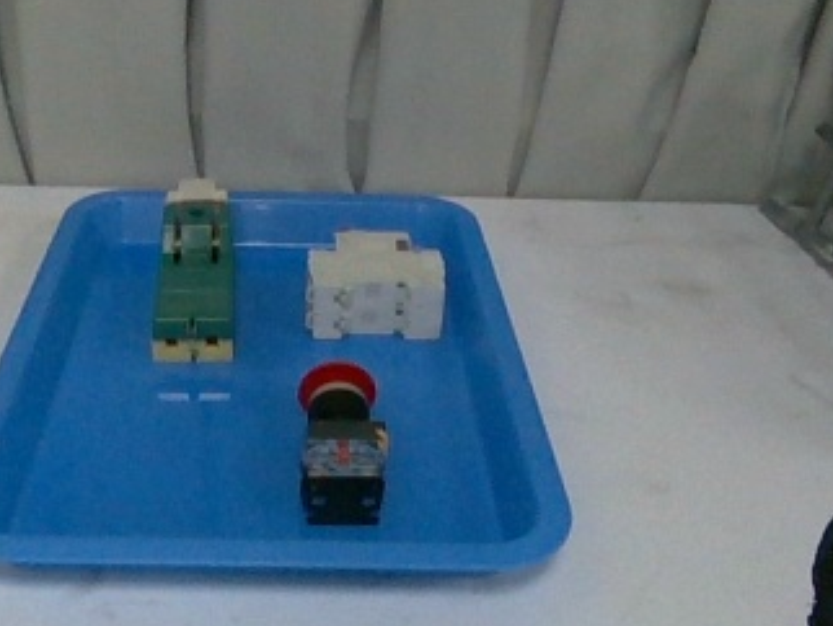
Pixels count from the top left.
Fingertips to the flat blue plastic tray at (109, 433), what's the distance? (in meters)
The flat blue plastic tray at (109, 433) is 0.423 m away.
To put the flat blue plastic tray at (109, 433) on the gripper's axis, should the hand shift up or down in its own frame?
To aim directly at the flat blue plastic tray at (109, 433), the end effector must shift, in its own frame, down.
